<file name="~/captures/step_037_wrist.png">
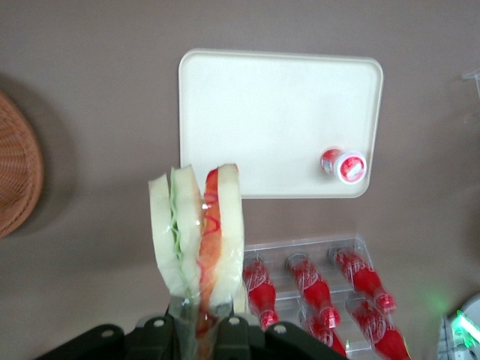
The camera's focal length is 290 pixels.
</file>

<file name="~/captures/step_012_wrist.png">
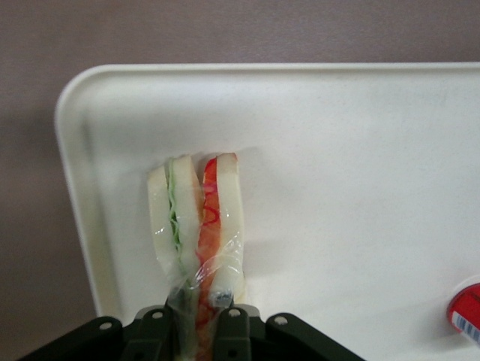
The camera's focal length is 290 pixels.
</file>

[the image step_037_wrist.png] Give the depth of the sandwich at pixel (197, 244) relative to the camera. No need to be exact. 14 cm
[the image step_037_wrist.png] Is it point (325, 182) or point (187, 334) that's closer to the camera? point (187, 334)
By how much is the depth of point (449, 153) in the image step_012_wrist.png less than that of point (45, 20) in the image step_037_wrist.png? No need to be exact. 28 cm
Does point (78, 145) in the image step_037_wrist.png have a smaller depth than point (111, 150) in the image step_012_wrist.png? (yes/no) no
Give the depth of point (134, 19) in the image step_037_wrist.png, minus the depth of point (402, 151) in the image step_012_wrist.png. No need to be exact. 30 cm
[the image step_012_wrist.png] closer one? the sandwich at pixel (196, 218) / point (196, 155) the sandwich at pixel (196, 218)
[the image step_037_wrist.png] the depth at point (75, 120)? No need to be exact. 52 cm
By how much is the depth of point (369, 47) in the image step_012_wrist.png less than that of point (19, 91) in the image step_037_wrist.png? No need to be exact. 33 cm
